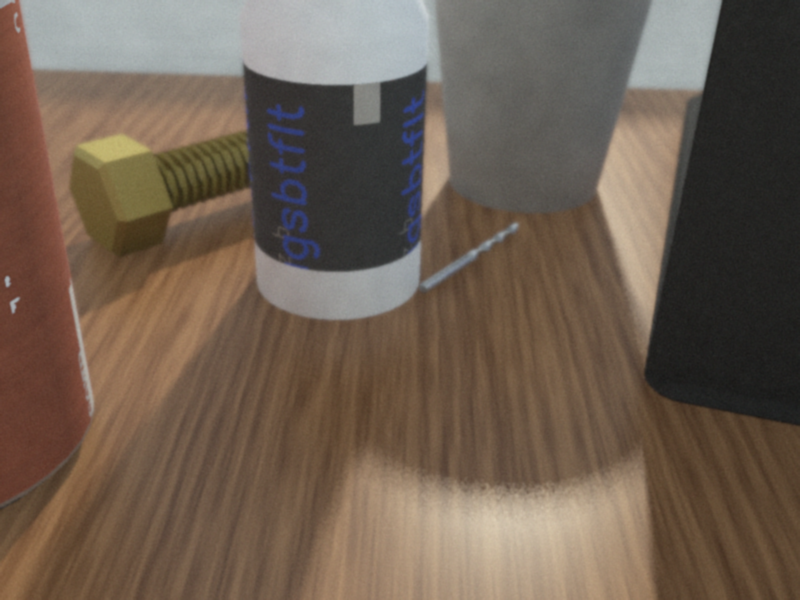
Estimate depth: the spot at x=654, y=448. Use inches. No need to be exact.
Roughly 8 inches from the viewpoint.

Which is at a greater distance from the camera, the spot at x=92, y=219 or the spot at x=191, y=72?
It would be the spot at x=191, y=72.

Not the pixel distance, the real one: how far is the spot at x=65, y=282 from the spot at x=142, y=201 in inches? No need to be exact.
Around 3 inches, point to point.

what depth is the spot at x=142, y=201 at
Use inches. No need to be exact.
11 inches, roughly.

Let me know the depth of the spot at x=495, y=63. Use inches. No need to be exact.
Maybe 11 inches.

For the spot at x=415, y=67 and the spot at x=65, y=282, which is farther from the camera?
I think the spot at x=415, y=67.

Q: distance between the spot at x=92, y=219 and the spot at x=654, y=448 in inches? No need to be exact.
~7 inches

